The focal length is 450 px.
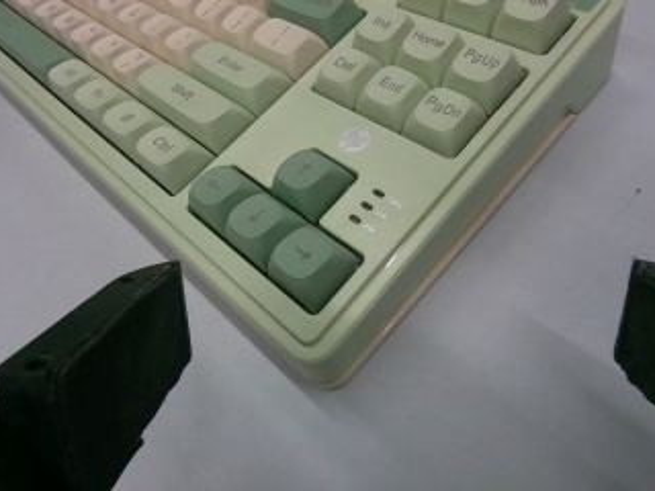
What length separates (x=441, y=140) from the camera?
12.1 centimetres

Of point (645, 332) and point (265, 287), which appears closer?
point (645, 332)

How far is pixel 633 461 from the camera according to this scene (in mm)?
97

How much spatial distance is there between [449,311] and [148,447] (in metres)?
0.092

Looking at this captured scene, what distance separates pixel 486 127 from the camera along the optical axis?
0.122 m

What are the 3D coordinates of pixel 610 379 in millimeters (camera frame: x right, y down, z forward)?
(72, 34, 107)

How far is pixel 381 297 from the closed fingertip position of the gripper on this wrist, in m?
0.007

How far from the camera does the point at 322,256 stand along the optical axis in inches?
4.34

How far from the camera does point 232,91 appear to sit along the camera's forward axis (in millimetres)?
153

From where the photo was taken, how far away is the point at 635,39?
0.542 ft

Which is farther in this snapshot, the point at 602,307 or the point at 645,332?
the point at 602,307

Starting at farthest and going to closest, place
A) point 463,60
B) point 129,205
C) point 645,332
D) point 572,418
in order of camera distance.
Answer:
point 129,205, point 463,60, point 572,418, point 645,332

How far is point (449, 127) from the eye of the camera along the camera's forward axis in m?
0.119

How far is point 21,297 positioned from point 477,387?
0.157 metres

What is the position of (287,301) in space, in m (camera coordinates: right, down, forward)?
(-0.010, 0.014, 0.114)

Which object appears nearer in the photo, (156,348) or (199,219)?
(156,348)

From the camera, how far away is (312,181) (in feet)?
0.404

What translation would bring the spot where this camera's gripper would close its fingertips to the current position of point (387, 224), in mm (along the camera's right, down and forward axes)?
(-1, -12, 5)

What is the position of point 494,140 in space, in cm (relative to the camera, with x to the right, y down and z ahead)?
(4.7, -3.0, 12.3)

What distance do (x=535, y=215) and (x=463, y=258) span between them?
27mm

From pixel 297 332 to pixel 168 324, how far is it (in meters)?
0.034

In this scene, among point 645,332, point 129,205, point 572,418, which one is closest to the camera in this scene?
point 645,332

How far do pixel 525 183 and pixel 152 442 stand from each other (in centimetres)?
13.7

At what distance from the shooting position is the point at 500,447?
0.106 metres

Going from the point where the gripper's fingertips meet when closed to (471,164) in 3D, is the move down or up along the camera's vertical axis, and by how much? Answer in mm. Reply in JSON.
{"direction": "up", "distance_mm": 29}

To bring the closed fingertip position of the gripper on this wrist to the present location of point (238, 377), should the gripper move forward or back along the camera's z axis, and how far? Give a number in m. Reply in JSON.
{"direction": "forward", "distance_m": 0.019}

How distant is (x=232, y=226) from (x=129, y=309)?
0.051m
